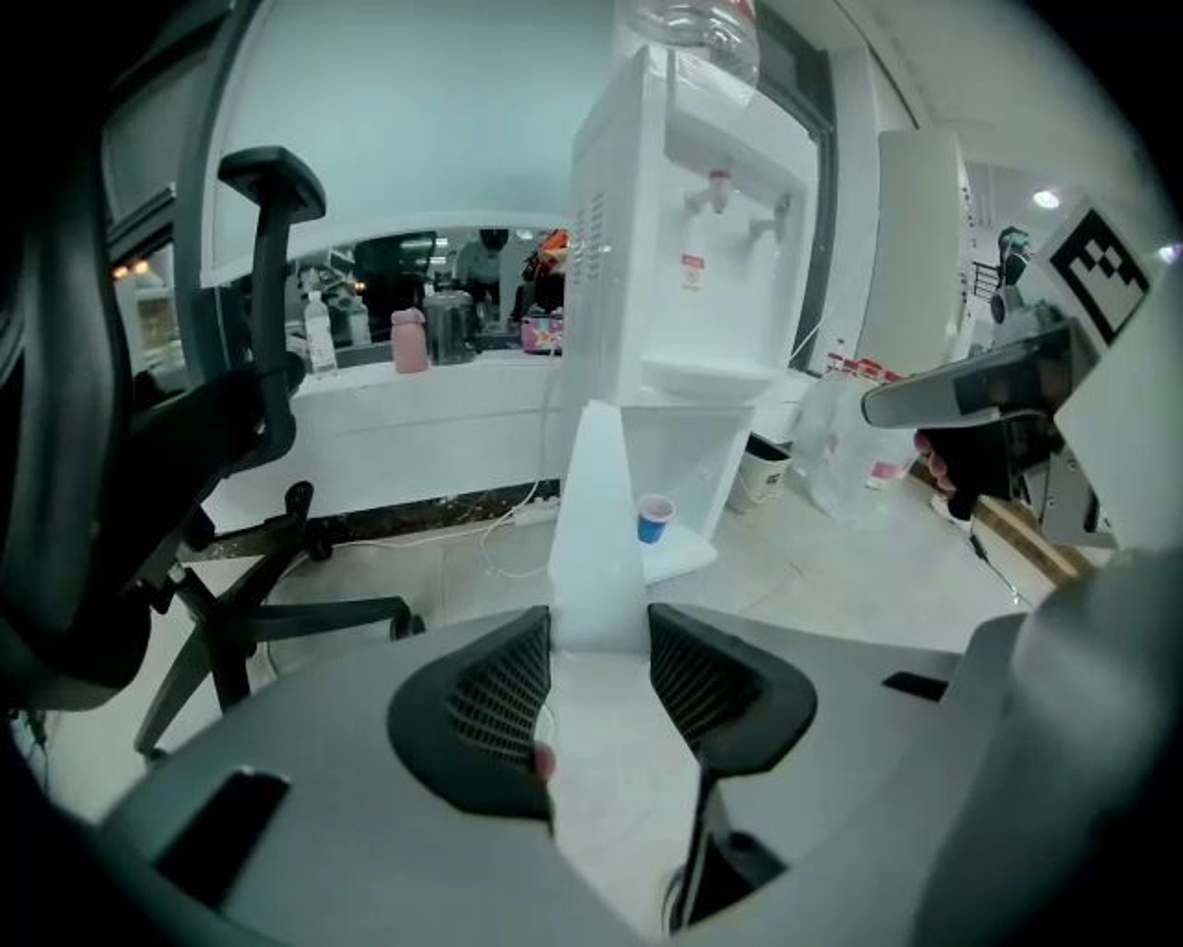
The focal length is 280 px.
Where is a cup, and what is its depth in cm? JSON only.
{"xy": [655, 511], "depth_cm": 54.6}
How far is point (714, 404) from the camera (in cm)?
35.7
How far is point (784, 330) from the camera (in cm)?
33.8
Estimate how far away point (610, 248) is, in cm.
26.6
